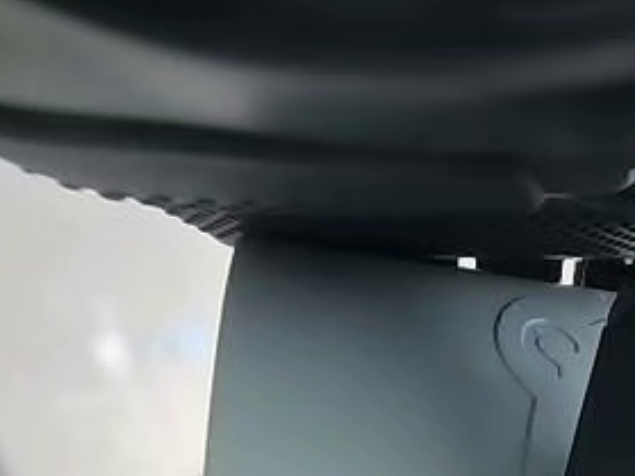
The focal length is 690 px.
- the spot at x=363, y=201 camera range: 69 mm
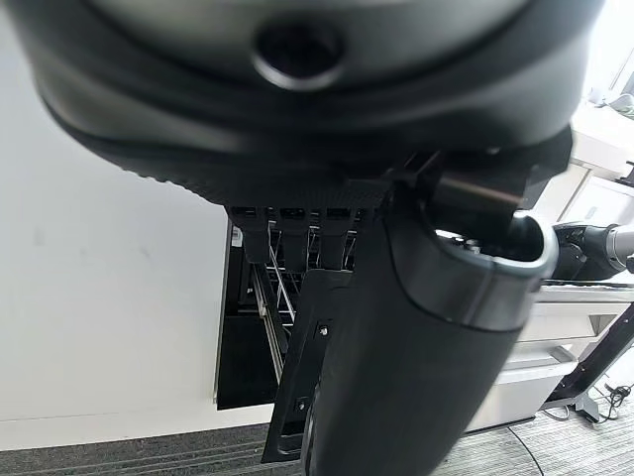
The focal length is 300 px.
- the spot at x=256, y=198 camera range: 79 mm
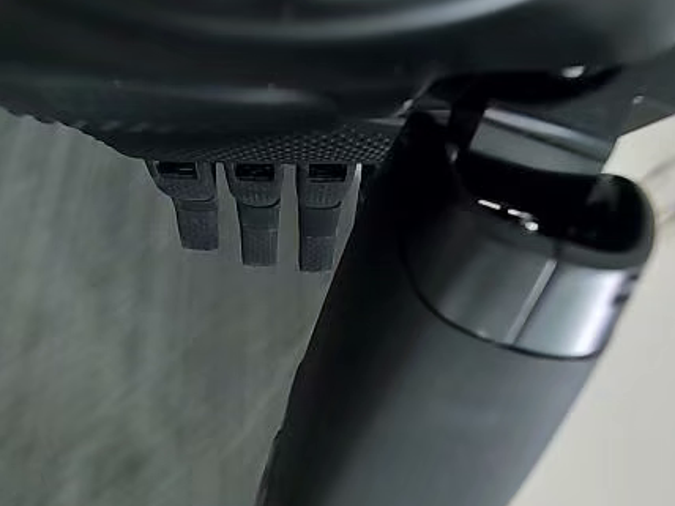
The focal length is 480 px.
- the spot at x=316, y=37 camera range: 51 mm
